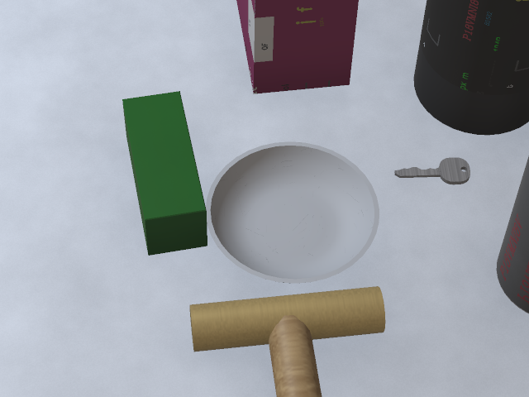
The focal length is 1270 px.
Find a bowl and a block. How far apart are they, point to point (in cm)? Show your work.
Bowl: at (292, 212), depth ≈ 78.7 cm
Block: at (165, 173), depth ≈ 76.0 cm
Offset across the image ≈ 8.0 cm
Depth offset = 78.7 - 76.0 = 2.7 cm
Straight-line distance = sqrt(offset across the image^2 + depth offset^2) = sqrt(8.0^2 + 2.7^2) = 8.4 cm
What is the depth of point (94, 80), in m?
0.85
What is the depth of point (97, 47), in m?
0.87
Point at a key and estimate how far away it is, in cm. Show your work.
Position in the image: (444, 171)
Edge pixels: (395, 170), (469, 170)
Size in pixels = 469 - 395 = 74 px
Physical size ≈ 4.8 cm
Depth = focal length * physical size / size in pixels = 1270 * 4.8 / 74 = 82.4 cm
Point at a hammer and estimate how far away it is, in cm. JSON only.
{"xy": [288, 329], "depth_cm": 71.3}
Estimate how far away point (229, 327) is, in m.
0.71
